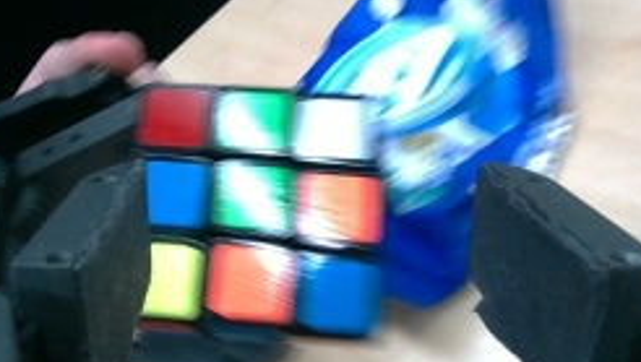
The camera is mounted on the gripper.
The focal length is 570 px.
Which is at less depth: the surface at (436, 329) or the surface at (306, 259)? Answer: The surface at (306, 259)
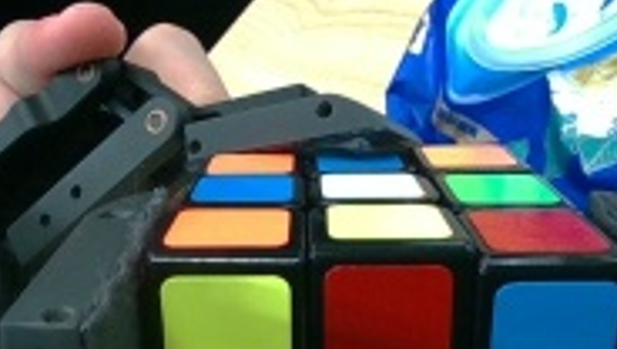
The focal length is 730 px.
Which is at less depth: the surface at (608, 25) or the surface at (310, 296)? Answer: The surface at (310, 296)
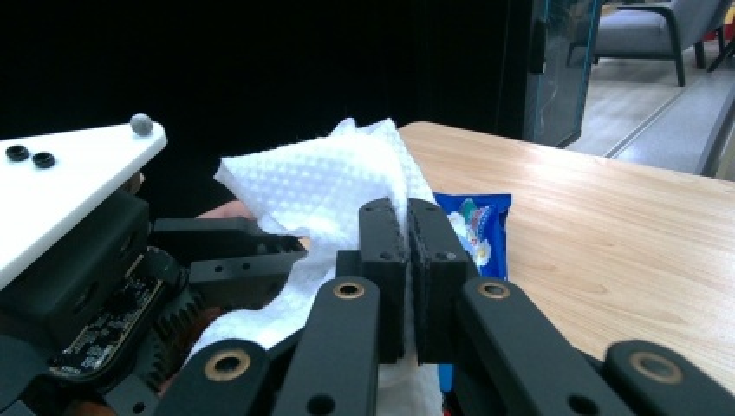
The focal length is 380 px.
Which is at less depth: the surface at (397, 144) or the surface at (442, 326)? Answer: The surface at (442, 326)
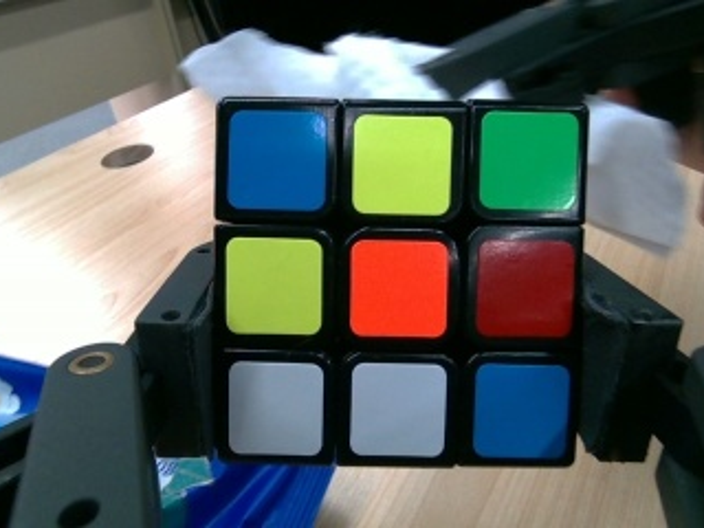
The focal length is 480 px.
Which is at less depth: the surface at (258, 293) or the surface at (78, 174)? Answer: The surface at (258, 293)
